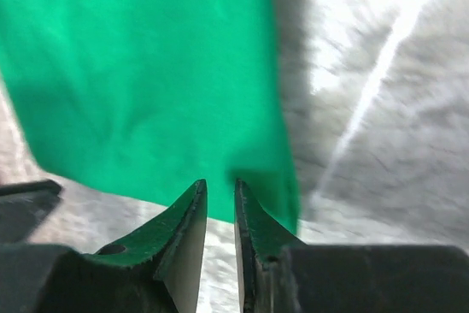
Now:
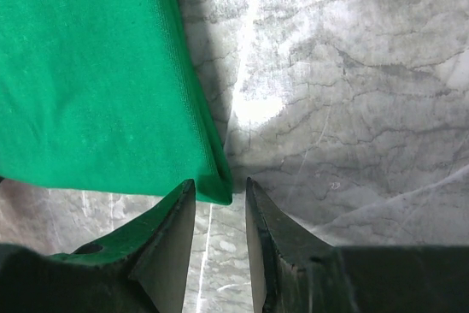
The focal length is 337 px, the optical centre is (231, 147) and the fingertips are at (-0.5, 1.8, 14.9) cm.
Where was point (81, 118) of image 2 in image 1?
[153, 137]
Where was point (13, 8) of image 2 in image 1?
[101, 30]
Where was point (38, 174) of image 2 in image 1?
[99, 180]
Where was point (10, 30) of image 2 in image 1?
[93, 49]
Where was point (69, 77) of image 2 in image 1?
[148, 99]
